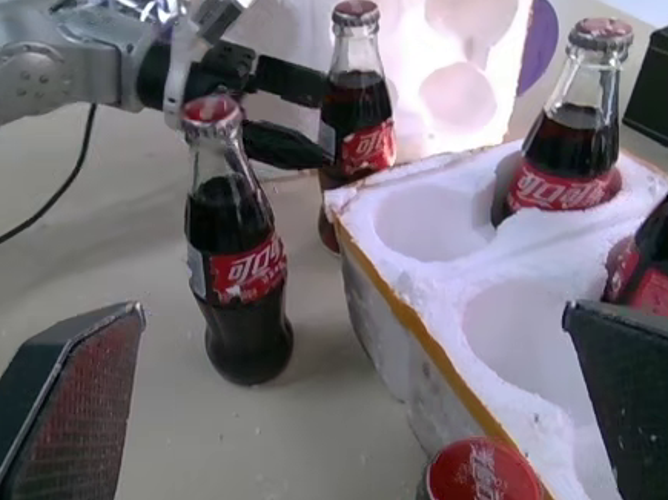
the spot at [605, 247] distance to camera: 31.9 cm
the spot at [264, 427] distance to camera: 35.6 cm
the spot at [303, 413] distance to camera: 36.4 cm
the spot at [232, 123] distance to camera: 28.6 cm
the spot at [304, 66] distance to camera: 41.6 cm
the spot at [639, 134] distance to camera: 57.8 cm
